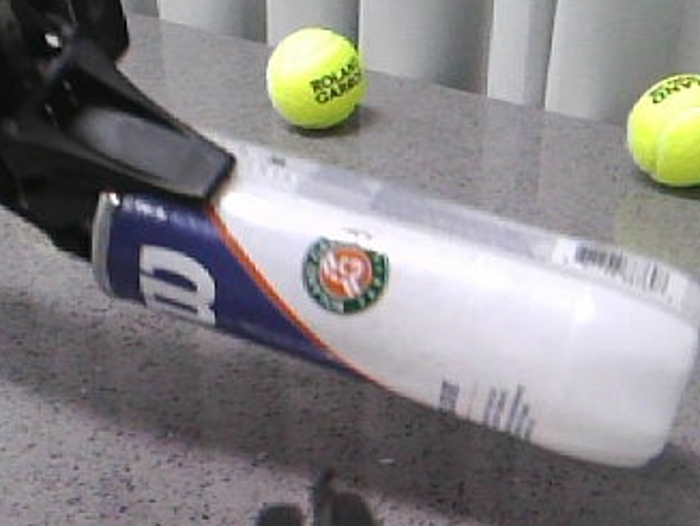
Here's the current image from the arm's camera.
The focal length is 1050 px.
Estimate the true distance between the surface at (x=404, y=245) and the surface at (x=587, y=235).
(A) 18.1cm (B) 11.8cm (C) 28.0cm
(C)
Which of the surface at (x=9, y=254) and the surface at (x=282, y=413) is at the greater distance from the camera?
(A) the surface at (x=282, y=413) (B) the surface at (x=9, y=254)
(B)
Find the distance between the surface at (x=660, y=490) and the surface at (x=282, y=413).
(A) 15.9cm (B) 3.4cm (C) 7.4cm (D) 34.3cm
(A)
